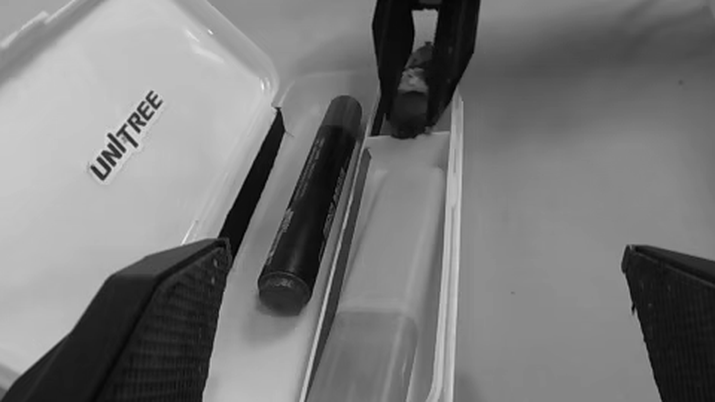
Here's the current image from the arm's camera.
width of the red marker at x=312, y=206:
1.6 cm
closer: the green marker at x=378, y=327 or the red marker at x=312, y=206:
the green marker
